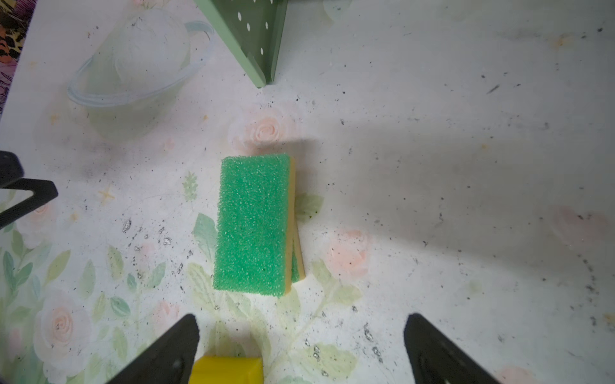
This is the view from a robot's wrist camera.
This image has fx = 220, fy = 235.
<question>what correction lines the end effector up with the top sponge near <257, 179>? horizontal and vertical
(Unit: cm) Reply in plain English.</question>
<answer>3.8 cm to the left and 1.7 cm up to line up with the top sponge near <257, 179>.</answer>
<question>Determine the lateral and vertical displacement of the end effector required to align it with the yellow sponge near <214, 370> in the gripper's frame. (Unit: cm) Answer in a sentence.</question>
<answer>The move is 8.1 cm to the left and 13.6 cm down.</answer>
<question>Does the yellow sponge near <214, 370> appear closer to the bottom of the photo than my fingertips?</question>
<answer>Yes.</answer>
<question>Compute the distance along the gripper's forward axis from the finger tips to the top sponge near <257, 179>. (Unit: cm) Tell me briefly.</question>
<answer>Roughly 12.3 cm.</answer>
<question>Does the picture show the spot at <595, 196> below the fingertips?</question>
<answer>No.</answer>
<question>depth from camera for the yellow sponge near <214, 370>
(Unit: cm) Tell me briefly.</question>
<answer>Around 20.4 cm.</answer>
